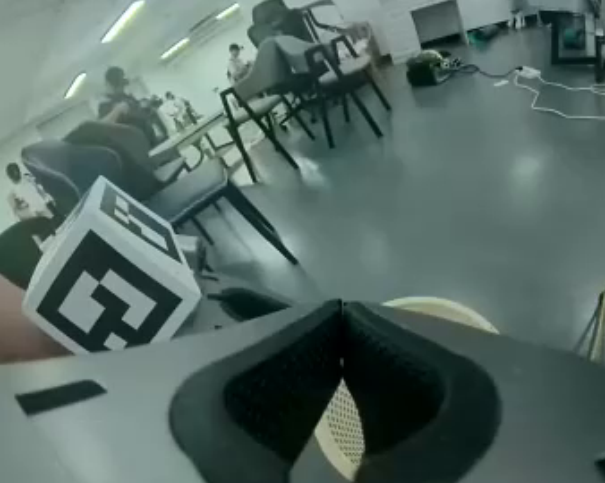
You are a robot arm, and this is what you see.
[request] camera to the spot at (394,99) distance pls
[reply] 6.3 feet.
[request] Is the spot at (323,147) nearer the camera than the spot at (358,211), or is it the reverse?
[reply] The spot at (358,211).
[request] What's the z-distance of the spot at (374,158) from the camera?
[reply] 4.5 feet.
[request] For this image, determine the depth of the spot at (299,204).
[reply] 4.6 feet.
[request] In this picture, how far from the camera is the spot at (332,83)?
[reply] 4.6 feet.
